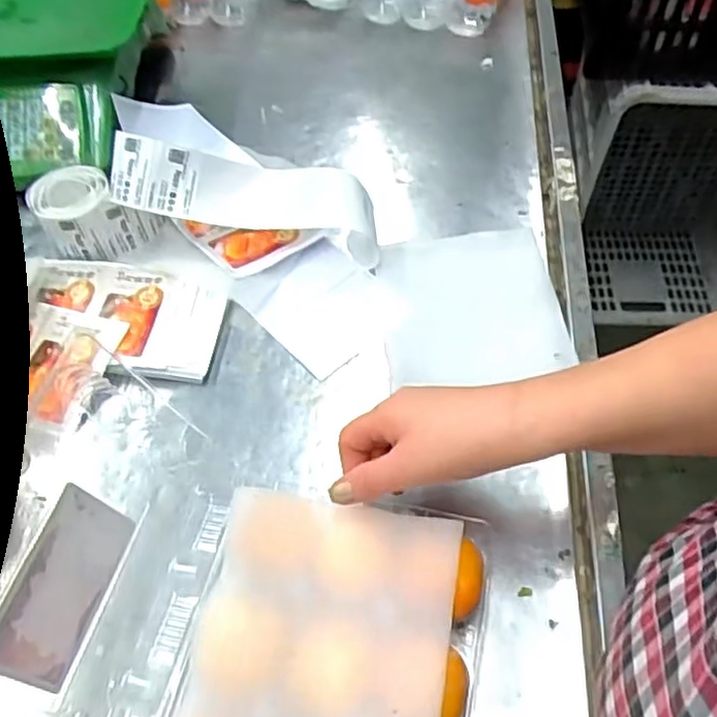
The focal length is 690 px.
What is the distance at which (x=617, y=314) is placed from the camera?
1.62 metres

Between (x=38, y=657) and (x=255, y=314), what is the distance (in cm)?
32.1

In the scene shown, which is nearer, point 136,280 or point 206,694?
point 206,694

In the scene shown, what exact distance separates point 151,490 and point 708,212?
1.57m

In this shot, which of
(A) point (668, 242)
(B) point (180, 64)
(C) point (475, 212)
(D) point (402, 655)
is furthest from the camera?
(A) point (668, 242)

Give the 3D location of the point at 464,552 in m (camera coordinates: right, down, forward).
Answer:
(0.067, 0.123, 0.436)

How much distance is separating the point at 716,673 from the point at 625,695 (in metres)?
0.07

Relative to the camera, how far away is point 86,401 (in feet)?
1.85

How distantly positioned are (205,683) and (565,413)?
10.11 inches

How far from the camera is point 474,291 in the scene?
61.0 cm

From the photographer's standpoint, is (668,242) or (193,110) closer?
(193,110)

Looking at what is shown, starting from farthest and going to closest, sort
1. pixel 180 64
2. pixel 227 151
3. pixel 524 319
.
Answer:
pixel 180 64, pixel 227 151, pixel 524 319

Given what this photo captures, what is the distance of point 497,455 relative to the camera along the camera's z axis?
1.275 feet

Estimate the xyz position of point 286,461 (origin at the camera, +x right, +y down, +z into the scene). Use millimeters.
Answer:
(-55, 79, 528)

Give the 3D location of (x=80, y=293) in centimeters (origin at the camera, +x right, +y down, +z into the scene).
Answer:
(-24.9, -5.8, 61.7)

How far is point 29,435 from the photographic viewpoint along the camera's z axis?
1.816 ft

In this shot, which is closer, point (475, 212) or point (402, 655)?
point (402, 655)

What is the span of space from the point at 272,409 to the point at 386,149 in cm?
33.6

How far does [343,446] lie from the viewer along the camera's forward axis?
1.483 ft

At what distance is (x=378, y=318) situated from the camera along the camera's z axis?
0.60m

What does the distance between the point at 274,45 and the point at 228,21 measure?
69mm

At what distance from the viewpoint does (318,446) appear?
53.4 cm

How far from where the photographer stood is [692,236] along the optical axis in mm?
1684
